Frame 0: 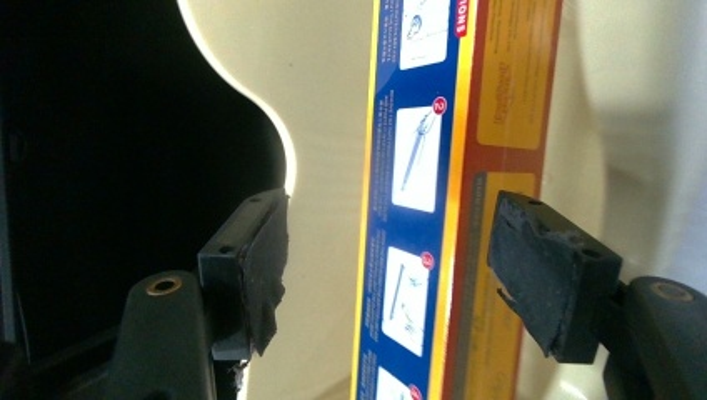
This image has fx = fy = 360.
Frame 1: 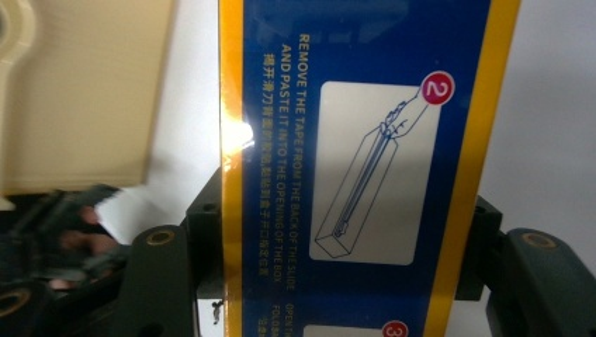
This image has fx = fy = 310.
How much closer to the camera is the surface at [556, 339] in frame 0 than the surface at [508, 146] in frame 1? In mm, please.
89 millimeters
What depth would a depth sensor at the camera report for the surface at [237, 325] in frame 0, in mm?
72 millimeters
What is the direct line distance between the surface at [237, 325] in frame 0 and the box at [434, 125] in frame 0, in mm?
91 millimeters
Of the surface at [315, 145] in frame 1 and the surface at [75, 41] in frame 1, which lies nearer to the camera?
the surface at [315, 145] in frame 1
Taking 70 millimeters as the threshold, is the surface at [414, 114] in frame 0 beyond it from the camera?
yes
